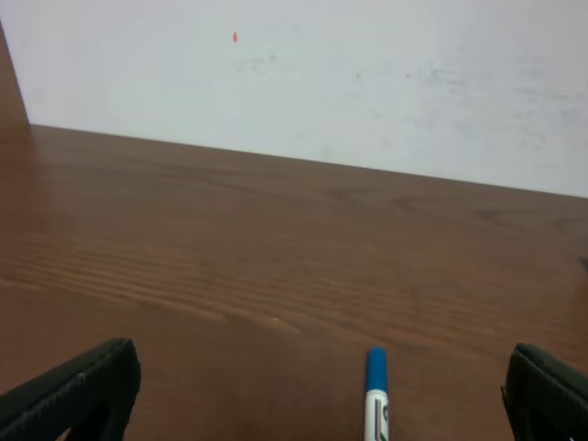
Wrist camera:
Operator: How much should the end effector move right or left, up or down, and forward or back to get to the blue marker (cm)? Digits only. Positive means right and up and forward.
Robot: (4.0, -14.5, 11.4)
